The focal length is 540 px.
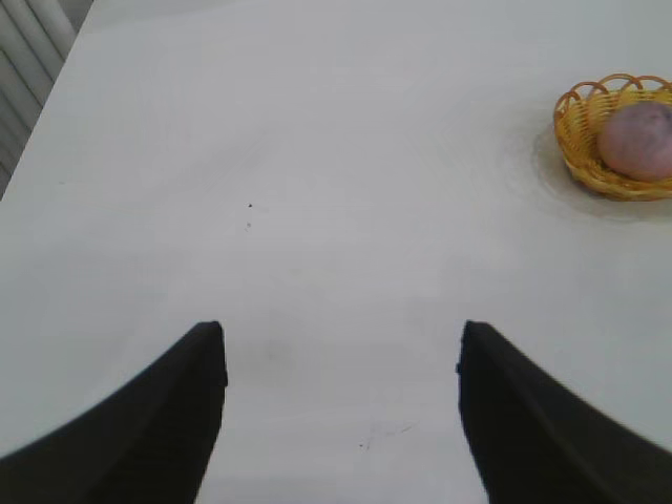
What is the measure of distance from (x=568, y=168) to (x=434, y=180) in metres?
0.100

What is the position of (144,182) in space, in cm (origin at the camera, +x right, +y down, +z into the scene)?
(-14.8, -4.2, 40.7)

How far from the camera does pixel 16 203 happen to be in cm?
39.8

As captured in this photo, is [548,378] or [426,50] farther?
[426,50]

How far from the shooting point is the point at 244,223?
0.383 metres

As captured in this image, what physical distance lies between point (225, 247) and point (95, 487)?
12.31 inches

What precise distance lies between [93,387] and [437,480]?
0.653 ft

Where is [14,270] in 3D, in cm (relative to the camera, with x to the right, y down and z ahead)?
(-21.8, 2.2, 36.4)

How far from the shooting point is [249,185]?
1.323 feet

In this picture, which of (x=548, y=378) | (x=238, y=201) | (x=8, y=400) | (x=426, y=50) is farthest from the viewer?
(x=426, y=50)

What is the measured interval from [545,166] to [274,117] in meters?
0.216

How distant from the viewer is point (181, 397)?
9.4cm

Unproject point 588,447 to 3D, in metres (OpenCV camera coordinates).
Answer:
(0.033, 0.029, 0.074)

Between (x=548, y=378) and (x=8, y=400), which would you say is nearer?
(x=548, y=378)

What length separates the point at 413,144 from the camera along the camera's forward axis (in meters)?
0.425

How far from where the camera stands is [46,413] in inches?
12.10

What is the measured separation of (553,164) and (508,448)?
352mm

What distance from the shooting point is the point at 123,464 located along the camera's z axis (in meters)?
0.070

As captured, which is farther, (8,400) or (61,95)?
(61,95)

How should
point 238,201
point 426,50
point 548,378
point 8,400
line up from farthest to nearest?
point 426,50 > point 238,201 > point 8,400 > point 548,378

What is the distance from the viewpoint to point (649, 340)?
12.62 inches

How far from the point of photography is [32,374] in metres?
0.321

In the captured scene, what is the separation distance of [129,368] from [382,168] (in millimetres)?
221
